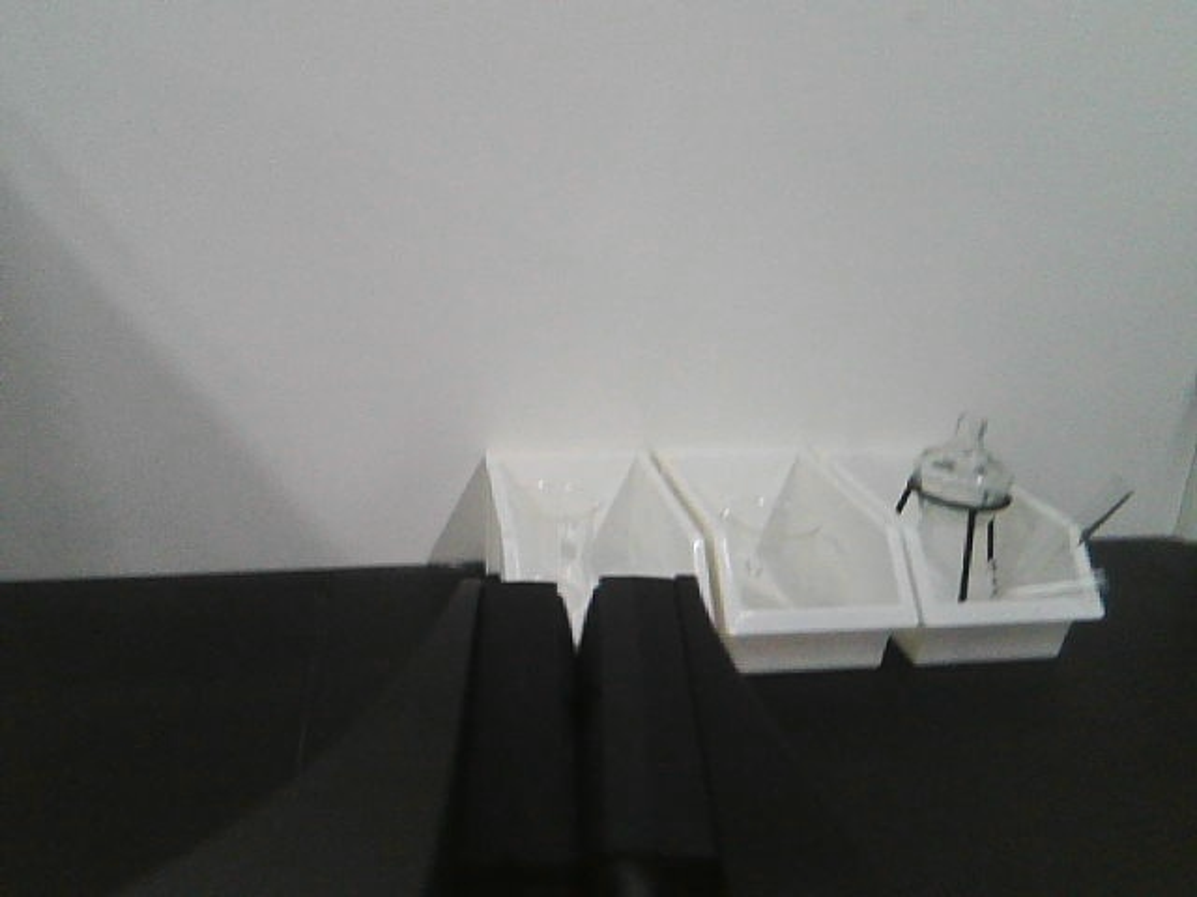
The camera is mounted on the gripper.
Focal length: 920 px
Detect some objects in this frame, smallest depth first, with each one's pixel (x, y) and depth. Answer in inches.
1. white plastic bin: [1042, 582]; 30.7 in
2. white plastic bin: [807, 574]; 31.2 in
3. white plastic bin: [573, 520]; 33.0 in

